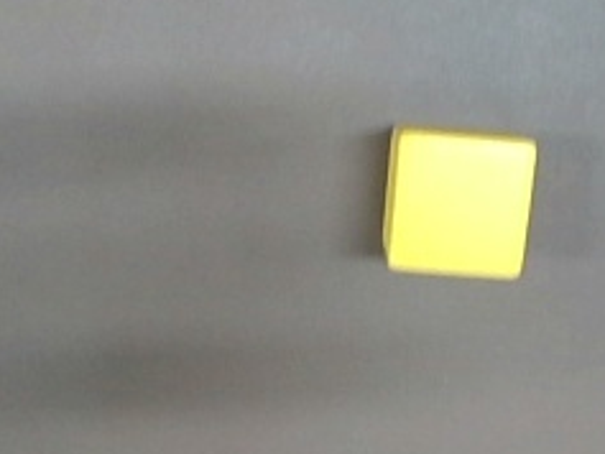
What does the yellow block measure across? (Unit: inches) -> 2.0 inches
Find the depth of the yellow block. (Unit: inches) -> 14.0 inches
